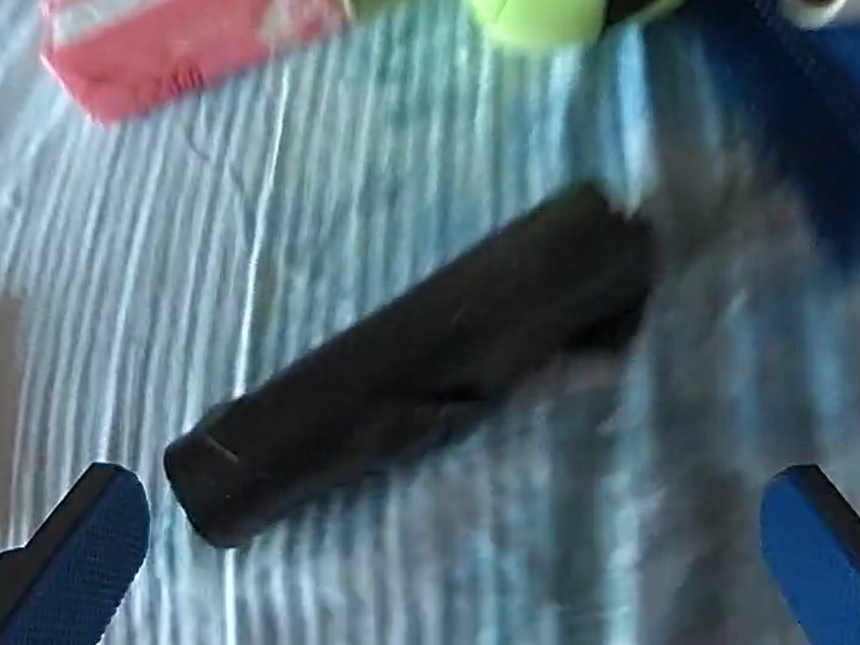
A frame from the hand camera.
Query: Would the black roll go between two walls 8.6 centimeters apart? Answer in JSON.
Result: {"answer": true}
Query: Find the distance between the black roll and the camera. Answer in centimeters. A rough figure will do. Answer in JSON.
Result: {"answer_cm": 19}
